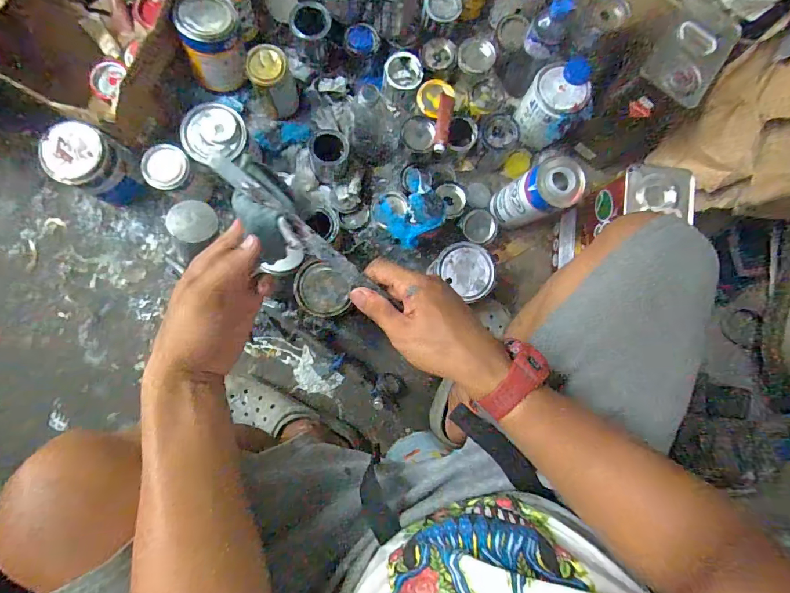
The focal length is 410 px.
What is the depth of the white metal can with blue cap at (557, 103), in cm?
77.2
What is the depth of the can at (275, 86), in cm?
74.4
